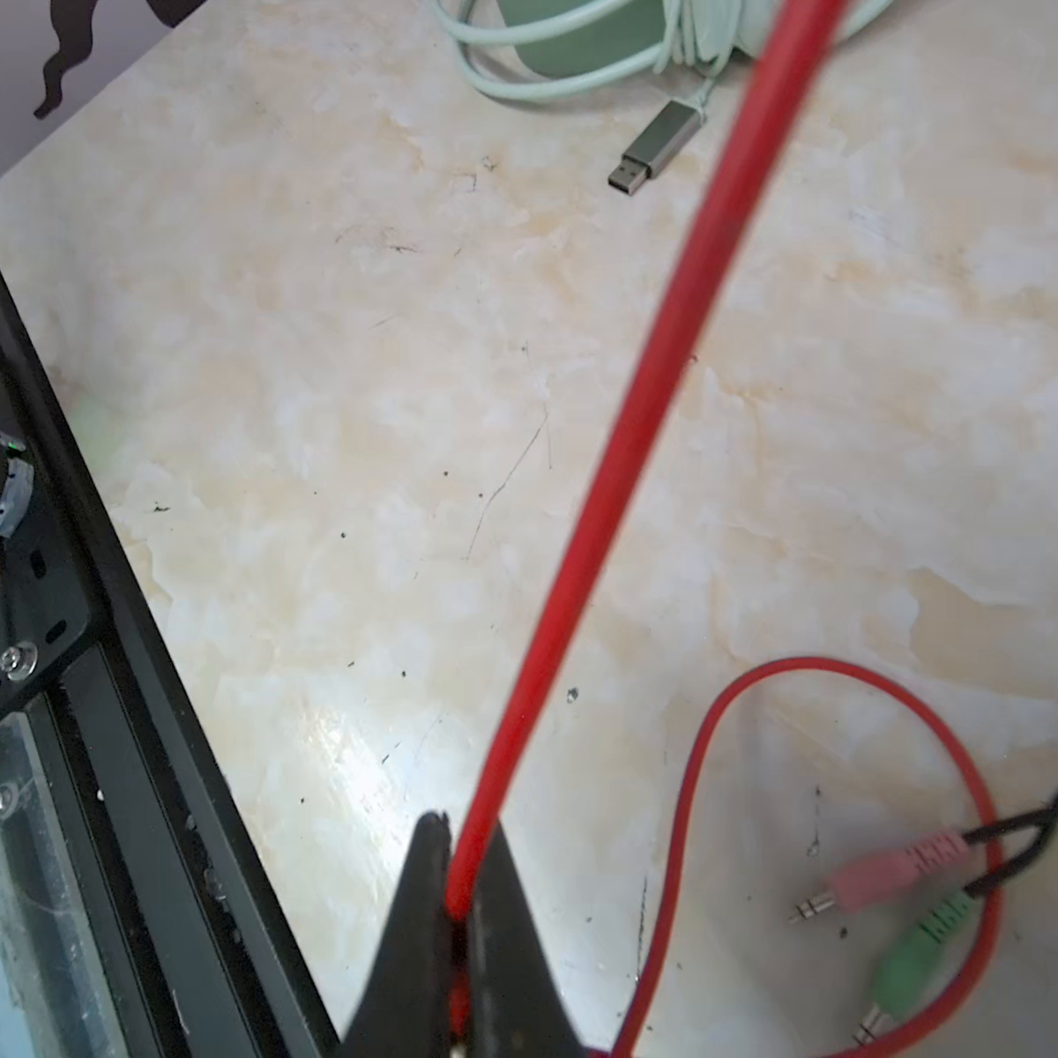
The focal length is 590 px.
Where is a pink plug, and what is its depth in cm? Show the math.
Location: (878, 875)
Opposite edges: (796, 906), (966, 843)
Size in pixels = √((966 - 796)² + (906 - 843)²) = 181 px
True size ≈ 4.7 cm
Distance = focal length × true size / size in pixels = 590 × 4.7 / 181 = 15.3 cm
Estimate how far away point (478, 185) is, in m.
0.287
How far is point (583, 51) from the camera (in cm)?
25.5
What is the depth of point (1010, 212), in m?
0.213
